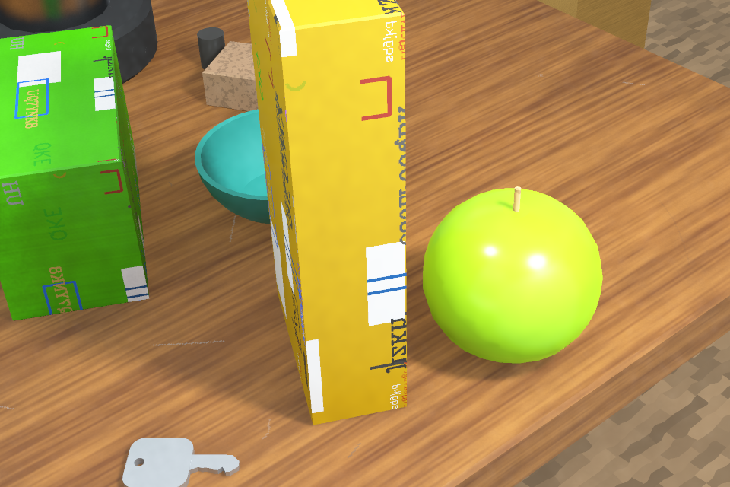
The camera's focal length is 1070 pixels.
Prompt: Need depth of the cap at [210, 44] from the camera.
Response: 63.3cm

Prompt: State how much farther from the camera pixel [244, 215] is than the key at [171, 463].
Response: 10.1cm

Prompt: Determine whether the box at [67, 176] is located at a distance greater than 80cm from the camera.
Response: No

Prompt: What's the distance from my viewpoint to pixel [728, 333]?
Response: 146.8cm

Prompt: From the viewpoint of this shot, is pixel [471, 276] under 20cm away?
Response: No

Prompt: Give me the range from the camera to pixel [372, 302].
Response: 38.9cm

